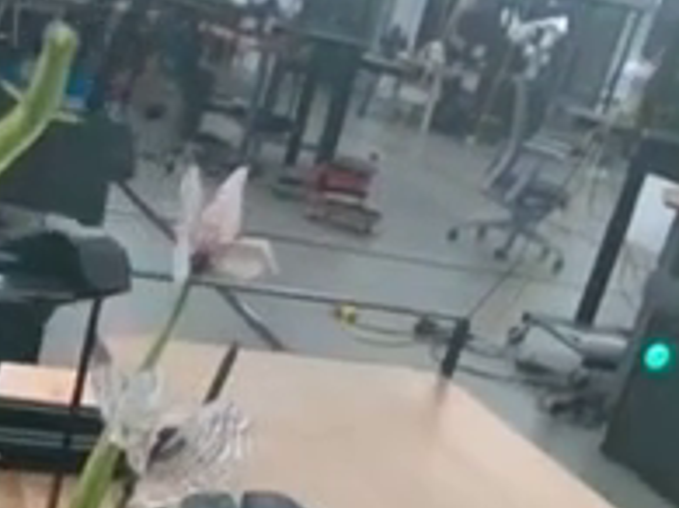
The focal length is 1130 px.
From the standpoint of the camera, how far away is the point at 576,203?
4.510 meters

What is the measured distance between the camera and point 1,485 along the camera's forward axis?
654mm

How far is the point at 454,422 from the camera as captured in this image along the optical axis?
53.4 centimetres

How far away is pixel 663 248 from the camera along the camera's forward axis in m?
3.950

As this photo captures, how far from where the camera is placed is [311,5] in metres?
4.643

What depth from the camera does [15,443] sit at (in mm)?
684

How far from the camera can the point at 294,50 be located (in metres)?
4.654
